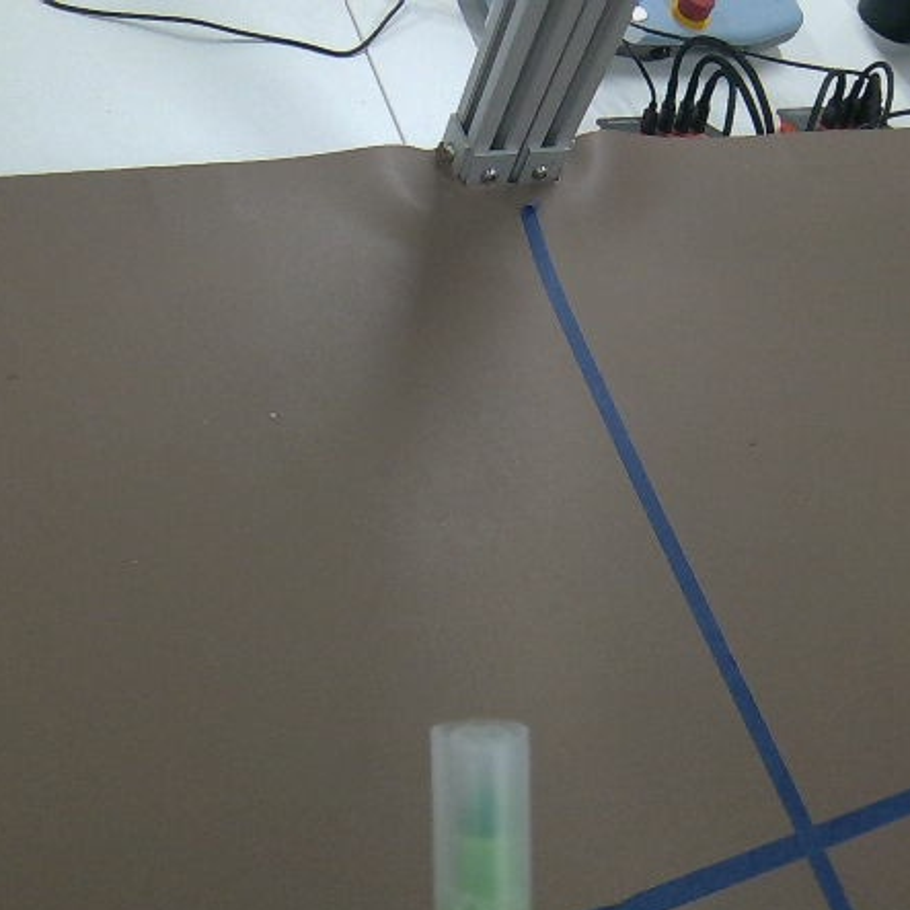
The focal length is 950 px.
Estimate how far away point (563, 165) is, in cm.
55.9
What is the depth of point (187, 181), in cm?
49.0
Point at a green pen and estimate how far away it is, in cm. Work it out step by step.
Pixel: (479, 754)
Edge pixels: (435, 853), (529, 852)
Apparent size = sqrt((529 - 435)**2 + (853 - 852)**2) = 94 px
Real size ~ 1.5 cm
Depth = focal length * real size / apparent size = 950 * 1.5 / 94 = 15.2 cm
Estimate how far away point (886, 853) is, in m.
0.417
